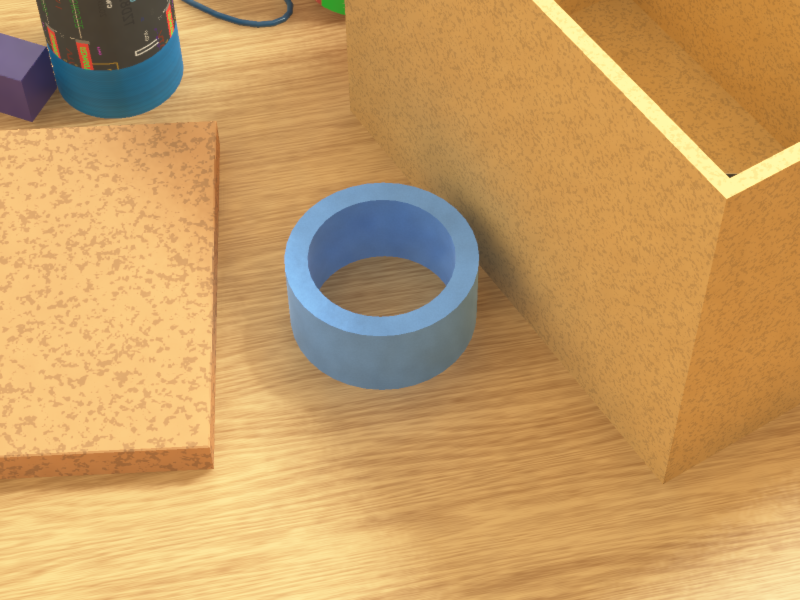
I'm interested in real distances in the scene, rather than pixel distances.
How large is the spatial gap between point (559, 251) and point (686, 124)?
0.195 meters

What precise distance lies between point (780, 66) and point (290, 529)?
1.224 feet

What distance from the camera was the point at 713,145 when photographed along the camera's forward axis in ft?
3.180

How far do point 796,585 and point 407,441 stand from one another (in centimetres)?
20.2

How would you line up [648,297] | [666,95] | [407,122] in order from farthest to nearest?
[666,95]
[407,122]
[648,297]

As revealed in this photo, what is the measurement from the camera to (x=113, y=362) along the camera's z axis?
0.861 metres

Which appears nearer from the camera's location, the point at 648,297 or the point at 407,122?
the point at 648,297

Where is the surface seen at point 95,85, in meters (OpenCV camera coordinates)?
(-0.174, -0.123, 0.969)

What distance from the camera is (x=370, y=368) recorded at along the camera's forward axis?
86.0 cm

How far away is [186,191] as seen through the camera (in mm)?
928

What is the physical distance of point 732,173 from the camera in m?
0.947

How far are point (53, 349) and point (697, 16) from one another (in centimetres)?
41.6

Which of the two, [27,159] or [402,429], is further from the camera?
[27,159]

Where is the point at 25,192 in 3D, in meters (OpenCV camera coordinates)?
(-0.206, -0.059, 0.929)

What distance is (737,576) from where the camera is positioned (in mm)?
809

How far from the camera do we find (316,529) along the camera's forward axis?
82.7 cm

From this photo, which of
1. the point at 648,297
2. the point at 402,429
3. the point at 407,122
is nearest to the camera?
the point at 648,297

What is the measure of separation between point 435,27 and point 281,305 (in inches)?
6.94

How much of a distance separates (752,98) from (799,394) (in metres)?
0.201

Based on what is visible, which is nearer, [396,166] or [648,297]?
[648,297]

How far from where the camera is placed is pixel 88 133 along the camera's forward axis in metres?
0.955

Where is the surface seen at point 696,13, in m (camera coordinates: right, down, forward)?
(0.173, -0.167, 0.985)

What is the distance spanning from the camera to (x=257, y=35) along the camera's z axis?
1.030 m
